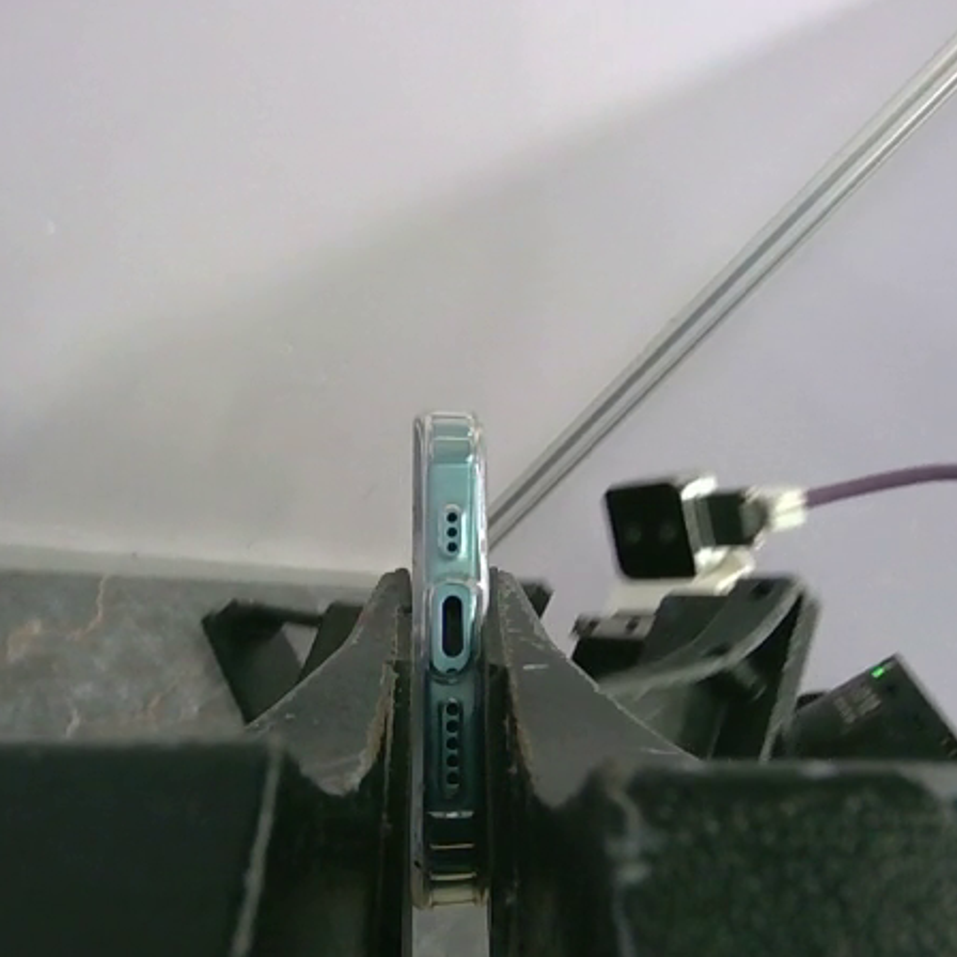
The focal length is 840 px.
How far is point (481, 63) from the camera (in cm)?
47.5
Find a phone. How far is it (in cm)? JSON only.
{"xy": [447, 438], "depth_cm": 12.5}
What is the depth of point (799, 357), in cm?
80.3
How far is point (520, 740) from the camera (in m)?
0.079
